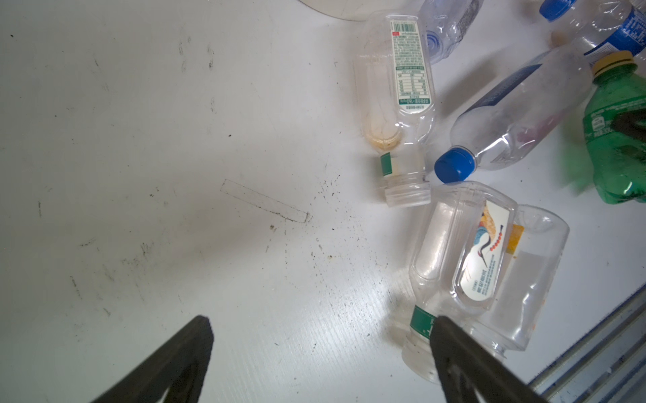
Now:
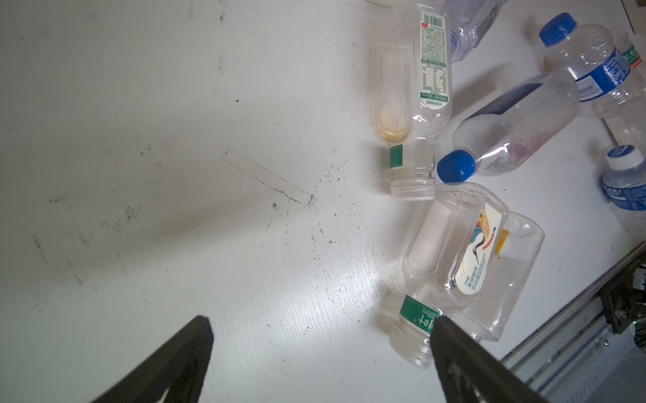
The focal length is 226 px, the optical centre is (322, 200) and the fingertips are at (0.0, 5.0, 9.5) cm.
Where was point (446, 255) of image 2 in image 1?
[448, 260]
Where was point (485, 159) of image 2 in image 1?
[485, 154]
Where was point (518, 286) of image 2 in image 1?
[543, 287]
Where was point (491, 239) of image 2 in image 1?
[499, 238]
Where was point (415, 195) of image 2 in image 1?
[410, 201]
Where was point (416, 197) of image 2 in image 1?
[412, 203]
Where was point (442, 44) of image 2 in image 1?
[417, 48]
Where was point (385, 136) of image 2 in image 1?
[376, 145]
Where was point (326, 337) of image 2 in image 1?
[336, 353]
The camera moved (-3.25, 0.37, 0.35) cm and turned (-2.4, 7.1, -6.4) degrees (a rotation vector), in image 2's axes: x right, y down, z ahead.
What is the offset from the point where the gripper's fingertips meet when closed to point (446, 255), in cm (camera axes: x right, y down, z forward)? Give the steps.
Same point in image 1: (448, 260)
Lens distortion: small
With the camera's turn undone = (448, 260) rotated by (2.4, -7.1, 6.4) degrees = (406, 258)
Disparity in x = 406 - 446 = -40 px
Pixels from centre = 406 - 322 = 84 px
Depth = (focal length × move right - pixels from centre × move ahead) / disparity = (226 × (-3.25) - 84 × 0.35) / (-40) = (-734.5 - 29.4) / (-40) = -763.9 / (-40) = 19.1 cm
Right of the camera ≈ 10.5 cm
Down from the camera ≈ 4.4 cm
Offset = (right, down, depth) - fingertips = (10.5, 4.4, 19.1) - (0.0, 5.0, 9.5) = (10.5, -0.6, 9.6) cm
Between the fingers? no
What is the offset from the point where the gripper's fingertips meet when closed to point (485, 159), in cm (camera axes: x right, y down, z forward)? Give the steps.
Same point in image 1: (485, 154)
Lens distortion: small
With the camera's turn undone = (485, 154) rotated by (2.4, -7.1, 6.4) degrees = (451, 164)
Disparity in x = 451 - 485 = -34 px
Pixels from centre = 451 - 322 = 129 px
Depth = (focal length × move right - pixels from centre × move ahead) / disparity = (226 × (-3.25) - 129 × 0.35) / (-34) = (-734.5 - 45.15) / (-34) = -779.65 / (-34) = 22.9 cm
Right of the camera ≈ 16.6 cm
Down from the camera ≈ -3.9 cm
Offset = (right, down, depth) - fingertips = (16.6, -3.9, 22.9) - (0.0, 5.0, 9.5) = (16.6, -8.9, 13.4) cm
Between the fingers? no
